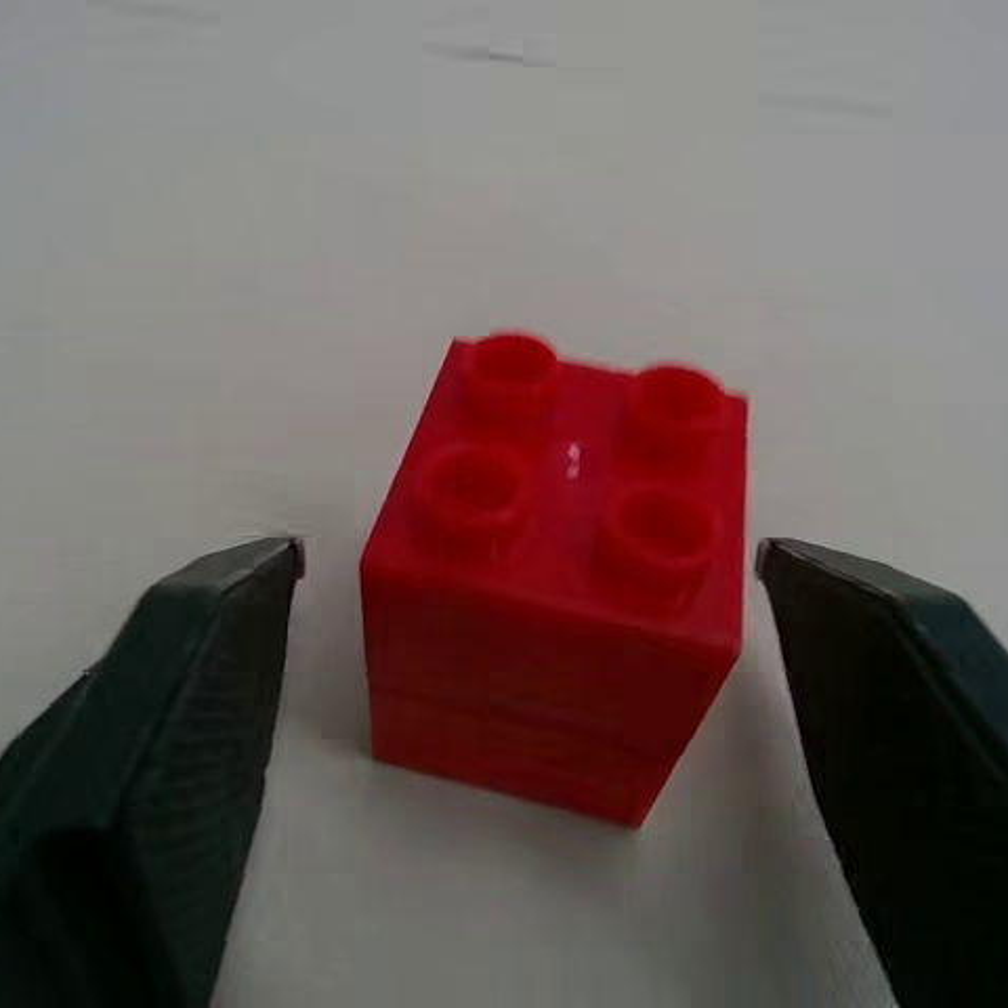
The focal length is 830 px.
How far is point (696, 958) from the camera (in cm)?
8.7
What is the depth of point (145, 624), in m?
0.069
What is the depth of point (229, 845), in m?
0.074
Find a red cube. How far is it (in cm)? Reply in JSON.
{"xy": [553, 557], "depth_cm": 7.7}
